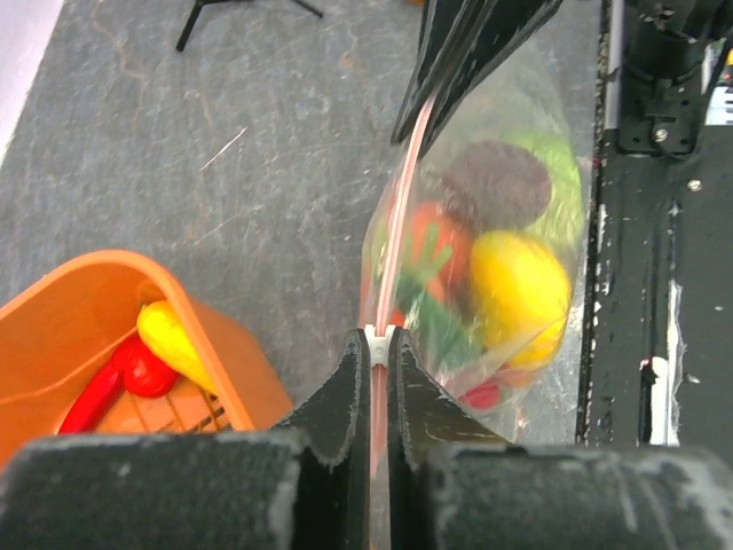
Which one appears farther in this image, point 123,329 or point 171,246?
point 171,246

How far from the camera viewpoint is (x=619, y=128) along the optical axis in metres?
0.45

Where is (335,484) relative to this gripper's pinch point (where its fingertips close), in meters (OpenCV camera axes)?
(-0.008, 0.001, -0.103)

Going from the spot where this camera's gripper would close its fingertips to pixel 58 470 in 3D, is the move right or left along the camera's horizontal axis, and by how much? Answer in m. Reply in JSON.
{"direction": "left", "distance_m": 0.025}

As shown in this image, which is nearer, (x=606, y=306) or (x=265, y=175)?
(x=606, y=306)

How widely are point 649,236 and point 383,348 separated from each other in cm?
38.4

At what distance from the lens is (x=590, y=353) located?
16.08 inches

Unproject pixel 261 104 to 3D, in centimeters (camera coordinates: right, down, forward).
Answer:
(-11.8, -19.2, 56.5)

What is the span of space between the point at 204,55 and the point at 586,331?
1.754 feet

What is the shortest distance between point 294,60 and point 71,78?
0.31 meters

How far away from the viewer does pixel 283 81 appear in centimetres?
56.7

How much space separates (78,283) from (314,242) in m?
0.21

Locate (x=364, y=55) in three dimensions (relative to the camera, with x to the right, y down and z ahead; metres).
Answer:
(-0.002, -0.243, 0.549)

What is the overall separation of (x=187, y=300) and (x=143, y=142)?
349mm

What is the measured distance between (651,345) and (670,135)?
0.623 ft

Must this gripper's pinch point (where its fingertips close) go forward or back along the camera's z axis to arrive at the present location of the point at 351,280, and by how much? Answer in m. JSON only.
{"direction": "forward", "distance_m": 0.330}

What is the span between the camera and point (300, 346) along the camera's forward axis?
474 mm

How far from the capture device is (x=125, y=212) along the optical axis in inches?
22.49

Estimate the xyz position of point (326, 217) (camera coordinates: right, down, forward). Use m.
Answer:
(-0.040, -0.059, 0.505)

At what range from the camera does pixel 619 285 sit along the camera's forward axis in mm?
415

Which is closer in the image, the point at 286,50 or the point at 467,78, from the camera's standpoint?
the point at 467,78

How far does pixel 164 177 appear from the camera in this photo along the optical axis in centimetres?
57.2

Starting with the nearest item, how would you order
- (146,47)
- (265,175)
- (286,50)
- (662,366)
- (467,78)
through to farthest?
1. (467,78)
2. (662,366)
3. (265,175)
4. (286,50)
5. (146,47)

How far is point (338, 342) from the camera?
18.33 inches

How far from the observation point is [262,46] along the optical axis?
59.0 centimetres

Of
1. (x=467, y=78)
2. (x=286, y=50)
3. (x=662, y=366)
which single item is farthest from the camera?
(x=286, y=50)

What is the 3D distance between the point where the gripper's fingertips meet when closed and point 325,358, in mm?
324
